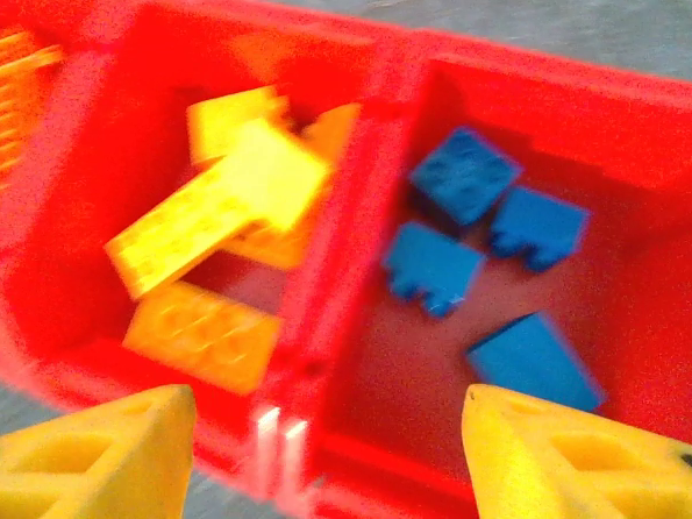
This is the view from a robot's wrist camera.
Prompt: If the yellow brick located at (187, 327) were reflected across the gripper in the camera view, which side of the gripper would it end up on, left or right?
A: left B: right
Response: B

Prompt: If the robot shifts sideways to the camera's right, does it go toward or away from the blue brick located at (539, 227)?
A: toward B: away from
Response: A

Prompt: If the picture were rotated 90 degrees to the right, would the blue brick located at (539, 227) sit above or below the blue lego located at (428, 263)?
A: below B: above
Response: A

Prompt: Taking the top-left corner as the origin, which would have the maximum y pixel coordinate, the blue brick located at (539, 227) or the yellow brick located at (187, 327)?
A: the blue brick B: the yellow brick
Response: B

Prompt: A scanner reads this picture one horizontal line at a time, beginning with the top line. Which of the yellow brick located at (187, 327) or the blue brick located at (539, 227) does it reach first?
A: the blue brick B: the yellow brick
Response: A

